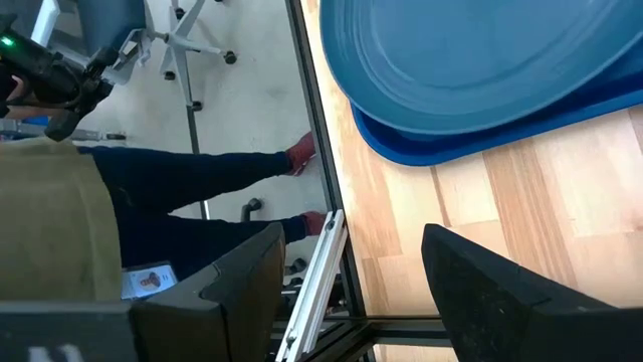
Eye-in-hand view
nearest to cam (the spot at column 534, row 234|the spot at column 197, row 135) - the spot at column 534, row 234
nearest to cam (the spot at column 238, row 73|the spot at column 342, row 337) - the spot at column 342, row 337
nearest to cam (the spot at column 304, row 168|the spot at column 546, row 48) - the spot at column 546, row 48
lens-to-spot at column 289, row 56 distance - 1.66m
